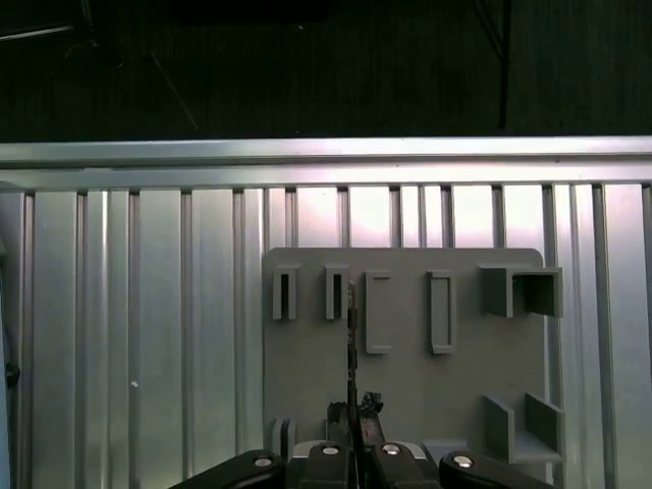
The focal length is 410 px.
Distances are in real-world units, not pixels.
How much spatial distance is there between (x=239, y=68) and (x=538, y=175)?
100.0 centimetres

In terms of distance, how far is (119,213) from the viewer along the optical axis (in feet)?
0.997

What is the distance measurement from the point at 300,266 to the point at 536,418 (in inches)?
7.85

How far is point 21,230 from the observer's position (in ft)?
0.985

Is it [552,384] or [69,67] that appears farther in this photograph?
[69,67]

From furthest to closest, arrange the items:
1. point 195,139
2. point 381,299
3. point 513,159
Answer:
point 195,139
point 513,159
point 381,299

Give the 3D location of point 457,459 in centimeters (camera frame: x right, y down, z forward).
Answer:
(3.5, 5.5, 10.5)

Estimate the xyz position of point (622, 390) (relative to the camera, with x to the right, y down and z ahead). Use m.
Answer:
(0.229, 0.108, 0.306)

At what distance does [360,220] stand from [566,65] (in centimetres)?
118.3

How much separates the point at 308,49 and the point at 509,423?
110.7 cm

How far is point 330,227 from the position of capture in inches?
12.08

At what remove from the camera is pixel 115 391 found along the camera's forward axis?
29.8 centimetres

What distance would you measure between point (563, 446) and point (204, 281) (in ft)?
0.888

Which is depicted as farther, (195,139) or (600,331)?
(195,139)

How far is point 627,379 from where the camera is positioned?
30.7cm

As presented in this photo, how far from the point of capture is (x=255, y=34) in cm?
112.2

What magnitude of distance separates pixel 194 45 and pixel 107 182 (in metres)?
0.984

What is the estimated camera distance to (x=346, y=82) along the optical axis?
3.663ft

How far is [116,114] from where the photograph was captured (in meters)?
1.101

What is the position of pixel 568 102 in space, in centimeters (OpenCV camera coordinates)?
(69.3, -41.9, 113.3)

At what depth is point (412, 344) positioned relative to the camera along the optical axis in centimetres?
29.7

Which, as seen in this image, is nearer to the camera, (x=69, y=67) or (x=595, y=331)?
(x=595, y=331)

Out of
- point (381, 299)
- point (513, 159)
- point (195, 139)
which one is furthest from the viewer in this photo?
point (195, 139)
